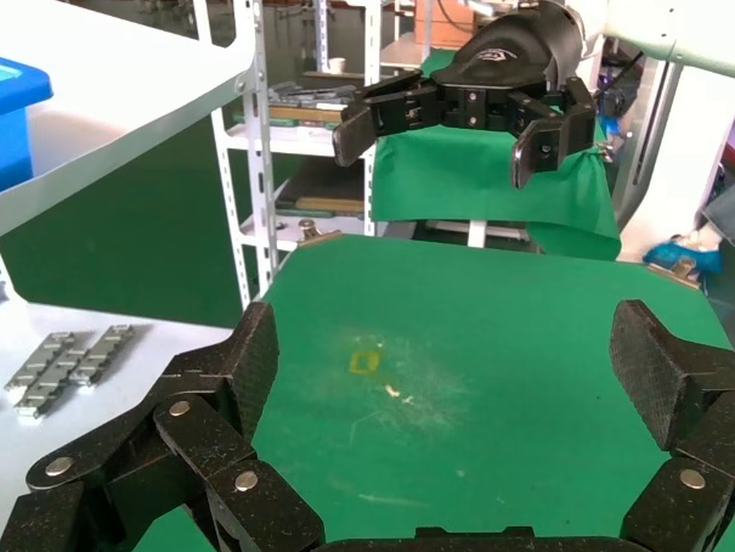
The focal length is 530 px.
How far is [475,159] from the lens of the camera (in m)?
1.337

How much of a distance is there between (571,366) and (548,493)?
0.595 ft

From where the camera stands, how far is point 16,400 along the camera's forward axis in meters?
0.675

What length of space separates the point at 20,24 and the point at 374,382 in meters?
0.544

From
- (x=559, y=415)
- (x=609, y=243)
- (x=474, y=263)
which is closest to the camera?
(x=559, y=415)

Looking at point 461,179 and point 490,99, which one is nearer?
point 490,99

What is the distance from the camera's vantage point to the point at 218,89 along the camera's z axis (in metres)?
0.586

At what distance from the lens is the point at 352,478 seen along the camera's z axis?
47.4 cm

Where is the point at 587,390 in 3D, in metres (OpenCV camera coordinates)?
(0.244, 0.128, 0.568)

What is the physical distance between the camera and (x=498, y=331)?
2.138 feet

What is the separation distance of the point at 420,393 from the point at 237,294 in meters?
1.592

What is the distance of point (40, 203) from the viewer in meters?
0.368

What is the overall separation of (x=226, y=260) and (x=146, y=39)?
5.467 ft

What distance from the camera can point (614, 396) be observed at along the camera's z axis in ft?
1.841

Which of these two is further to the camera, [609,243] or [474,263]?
[609,243]

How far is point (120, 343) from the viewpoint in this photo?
789 millimetres

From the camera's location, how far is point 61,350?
76.4cm

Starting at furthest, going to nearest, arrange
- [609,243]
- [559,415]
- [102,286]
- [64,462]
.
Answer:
[102,286]
[609,243]
[559,415]
[64,462]

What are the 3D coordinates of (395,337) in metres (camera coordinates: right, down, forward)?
(0.035, 0.074, 0.639)

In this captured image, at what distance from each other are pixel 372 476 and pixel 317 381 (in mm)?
133

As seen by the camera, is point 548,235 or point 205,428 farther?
point 548,235

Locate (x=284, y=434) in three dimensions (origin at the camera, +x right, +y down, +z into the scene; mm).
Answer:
(-78, 153, 513)

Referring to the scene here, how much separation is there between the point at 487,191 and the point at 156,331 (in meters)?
0.885
